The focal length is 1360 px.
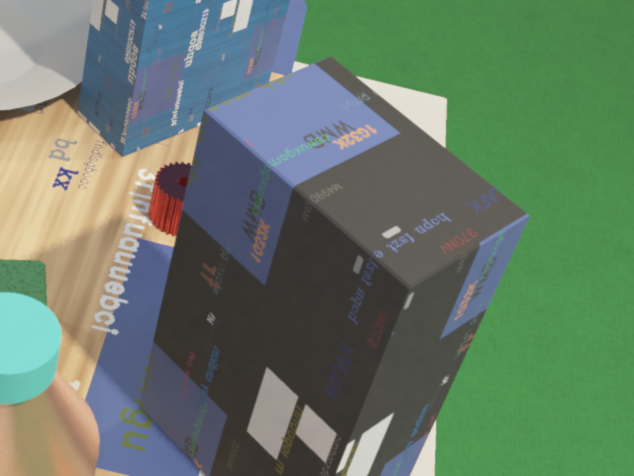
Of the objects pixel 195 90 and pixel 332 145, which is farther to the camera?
pixel 195 90

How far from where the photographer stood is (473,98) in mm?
1853

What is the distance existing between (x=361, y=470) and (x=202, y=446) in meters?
0.07

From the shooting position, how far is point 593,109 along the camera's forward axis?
190.0cm

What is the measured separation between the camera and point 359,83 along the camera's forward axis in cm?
49.0

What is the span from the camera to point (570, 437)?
4.765ft

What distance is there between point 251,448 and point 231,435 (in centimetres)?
1.1

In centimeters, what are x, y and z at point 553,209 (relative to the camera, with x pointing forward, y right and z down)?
(172.1, 30.0, -3.6)

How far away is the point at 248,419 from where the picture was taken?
1.689ft

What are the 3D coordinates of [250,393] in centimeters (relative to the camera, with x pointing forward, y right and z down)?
(50.7, -2.5, 5.8)

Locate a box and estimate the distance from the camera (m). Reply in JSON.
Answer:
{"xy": [321, 283], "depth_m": 0.451}

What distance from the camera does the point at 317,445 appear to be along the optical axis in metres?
0.49

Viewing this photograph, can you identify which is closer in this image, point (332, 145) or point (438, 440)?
point (332, 145)

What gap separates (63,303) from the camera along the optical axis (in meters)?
0.60

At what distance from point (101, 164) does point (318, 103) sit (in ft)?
0.73

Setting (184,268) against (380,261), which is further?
(184,268)

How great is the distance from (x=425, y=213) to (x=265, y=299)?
68 mm

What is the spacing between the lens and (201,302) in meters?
0.51
